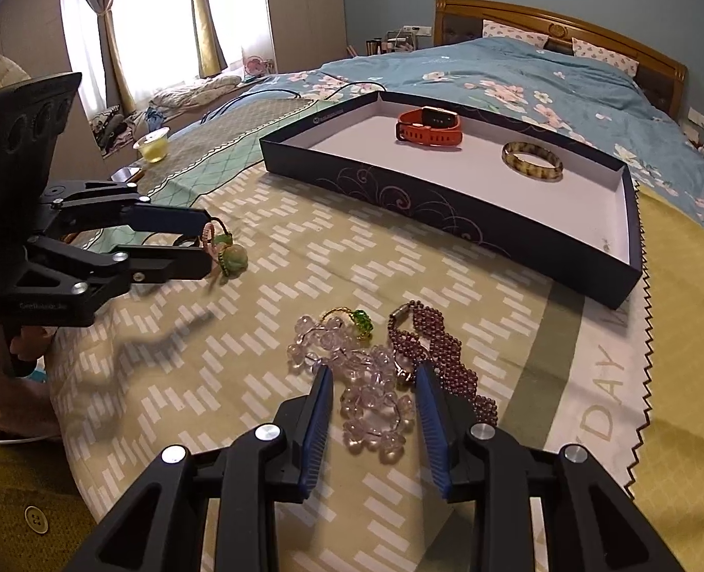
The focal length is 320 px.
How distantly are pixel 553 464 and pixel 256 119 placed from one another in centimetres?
48.8

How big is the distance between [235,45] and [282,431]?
2.956 meters

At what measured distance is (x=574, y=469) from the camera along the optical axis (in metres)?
0.052

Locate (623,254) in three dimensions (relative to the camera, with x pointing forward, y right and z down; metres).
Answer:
(0.156, 0.183, -0.024)

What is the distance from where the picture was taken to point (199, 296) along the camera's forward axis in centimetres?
17.5

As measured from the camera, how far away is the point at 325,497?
3.86 inches

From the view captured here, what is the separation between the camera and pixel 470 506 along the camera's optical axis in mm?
89

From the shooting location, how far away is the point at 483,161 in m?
0.252

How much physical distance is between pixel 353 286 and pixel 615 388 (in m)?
0.147

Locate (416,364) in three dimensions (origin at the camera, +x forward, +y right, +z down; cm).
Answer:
(13.2, 2.8, 3.4)

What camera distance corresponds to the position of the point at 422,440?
0.362 ft

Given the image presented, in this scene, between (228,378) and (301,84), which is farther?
(301,84)

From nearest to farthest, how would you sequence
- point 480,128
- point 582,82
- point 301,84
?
1. point 480,128
2. point 301,84
3. point 582,82

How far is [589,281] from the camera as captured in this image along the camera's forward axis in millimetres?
139

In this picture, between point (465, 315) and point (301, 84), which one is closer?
point (465, 315)

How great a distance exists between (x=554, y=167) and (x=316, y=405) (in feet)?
0.888

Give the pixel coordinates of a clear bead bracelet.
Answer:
[371, 403]

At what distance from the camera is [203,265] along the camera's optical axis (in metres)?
0.150
